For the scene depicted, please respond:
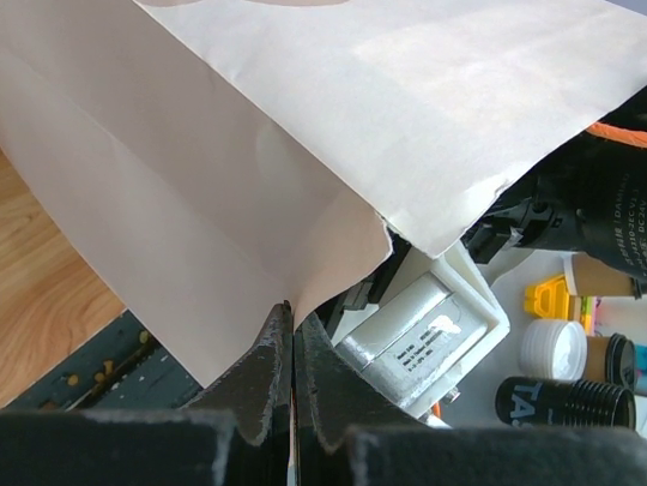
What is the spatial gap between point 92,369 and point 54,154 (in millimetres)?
175

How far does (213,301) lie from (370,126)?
7.9cm

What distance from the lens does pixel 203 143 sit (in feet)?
0.448

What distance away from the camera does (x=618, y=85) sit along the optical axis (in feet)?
0.479

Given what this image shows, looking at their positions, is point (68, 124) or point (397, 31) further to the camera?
point (68, 124)

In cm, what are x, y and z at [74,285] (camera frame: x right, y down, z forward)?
(-15.1, 2.5, 30.7)

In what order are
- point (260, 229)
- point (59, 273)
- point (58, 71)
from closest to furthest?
point (260, 229) < point (58, 71) < point (59, 273)

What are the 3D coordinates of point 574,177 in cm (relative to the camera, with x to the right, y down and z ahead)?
(9.0, -2.4, 19.1)

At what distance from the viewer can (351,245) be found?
0.389ft

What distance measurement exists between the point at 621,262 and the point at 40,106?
8.42 inches

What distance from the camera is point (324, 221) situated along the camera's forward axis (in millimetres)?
122

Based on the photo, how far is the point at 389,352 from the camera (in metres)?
0.145

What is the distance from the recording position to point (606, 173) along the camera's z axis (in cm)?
17.6

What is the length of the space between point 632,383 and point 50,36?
2.687 ft

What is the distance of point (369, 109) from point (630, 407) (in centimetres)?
63.8

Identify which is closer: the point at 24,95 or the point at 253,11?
the point at 253,11

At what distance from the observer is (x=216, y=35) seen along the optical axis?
0.130 meters

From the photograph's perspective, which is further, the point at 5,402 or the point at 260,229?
the point at 5,402

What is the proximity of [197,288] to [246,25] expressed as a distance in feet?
0.270

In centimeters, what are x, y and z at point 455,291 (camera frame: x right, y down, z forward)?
(3.9, 1.4, 15.6)

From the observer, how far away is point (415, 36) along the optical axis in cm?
15.0

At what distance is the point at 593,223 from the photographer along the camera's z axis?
18.3cm

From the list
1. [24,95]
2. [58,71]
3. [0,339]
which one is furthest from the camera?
[0,339]
